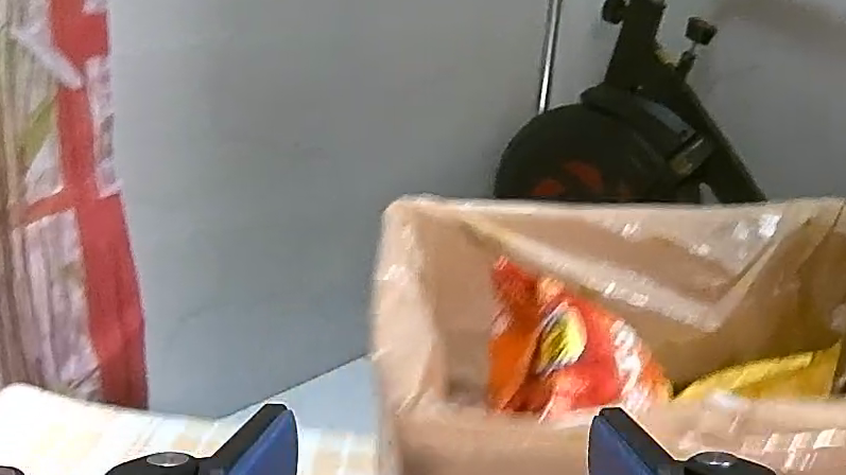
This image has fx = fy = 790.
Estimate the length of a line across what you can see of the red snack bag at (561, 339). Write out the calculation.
Real size ~ 5.9 cm
Edges: (491, 336), (643, 344)
Apparent size = sqrt((643 - 491)**2 + (344 - 336)**2) = 152 px
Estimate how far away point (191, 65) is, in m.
1.117
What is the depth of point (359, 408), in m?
1.421
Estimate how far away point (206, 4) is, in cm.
110.9
